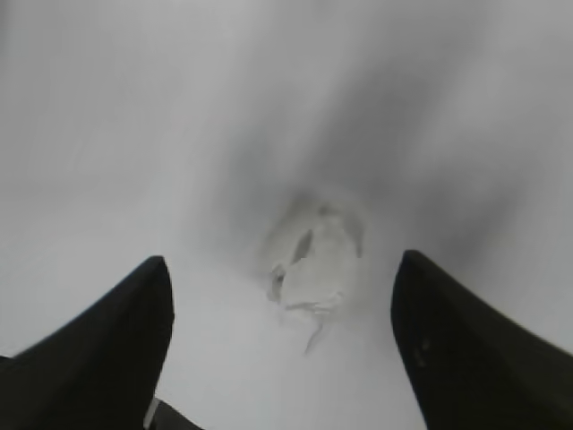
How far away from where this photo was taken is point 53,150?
7.84 inches

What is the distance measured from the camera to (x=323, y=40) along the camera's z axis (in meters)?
0.178

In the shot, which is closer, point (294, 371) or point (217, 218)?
point (217, 218)

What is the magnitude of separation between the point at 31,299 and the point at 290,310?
140 millimetres

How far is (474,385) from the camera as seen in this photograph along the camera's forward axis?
0.076 meters

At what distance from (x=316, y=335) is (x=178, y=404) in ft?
0.344

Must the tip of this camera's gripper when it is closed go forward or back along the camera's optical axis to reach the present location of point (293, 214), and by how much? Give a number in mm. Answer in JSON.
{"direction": "forward", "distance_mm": 94}

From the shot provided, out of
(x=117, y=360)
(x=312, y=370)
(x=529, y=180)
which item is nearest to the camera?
(x=117, y=360)

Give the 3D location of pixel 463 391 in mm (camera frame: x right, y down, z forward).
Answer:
(32, 35, 81)

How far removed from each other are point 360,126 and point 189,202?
0.289 feet

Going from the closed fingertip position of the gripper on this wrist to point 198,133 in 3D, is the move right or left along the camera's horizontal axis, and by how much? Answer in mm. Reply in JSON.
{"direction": "left", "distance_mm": 39}

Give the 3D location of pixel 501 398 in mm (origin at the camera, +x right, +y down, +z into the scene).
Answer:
(32, 30, 67)

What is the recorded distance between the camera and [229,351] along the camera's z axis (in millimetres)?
258

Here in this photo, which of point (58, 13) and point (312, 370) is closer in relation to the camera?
point (58, 13)

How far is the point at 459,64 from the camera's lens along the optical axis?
0.598 feet

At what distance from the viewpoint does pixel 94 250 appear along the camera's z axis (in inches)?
8.79

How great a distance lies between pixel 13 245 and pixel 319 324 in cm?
16.5

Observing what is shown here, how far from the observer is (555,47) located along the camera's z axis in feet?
0.584

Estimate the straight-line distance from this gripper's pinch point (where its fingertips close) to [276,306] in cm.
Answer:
12.5

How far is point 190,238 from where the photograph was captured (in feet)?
0.725

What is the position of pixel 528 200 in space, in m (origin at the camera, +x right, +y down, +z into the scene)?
(0.114, 0.001, 0.210)

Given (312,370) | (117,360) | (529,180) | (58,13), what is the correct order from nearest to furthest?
(117,360) → (58,13) → (529,180) → (312,370)

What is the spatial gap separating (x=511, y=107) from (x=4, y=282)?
10.40 inches

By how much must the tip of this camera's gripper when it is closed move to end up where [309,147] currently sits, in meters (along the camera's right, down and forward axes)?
(0.011, -0.049, 0.078)

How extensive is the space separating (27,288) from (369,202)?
185 mm

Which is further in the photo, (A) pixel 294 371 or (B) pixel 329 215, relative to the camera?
(A) pixel 294 371

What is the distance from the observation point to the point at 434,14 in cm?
17.4
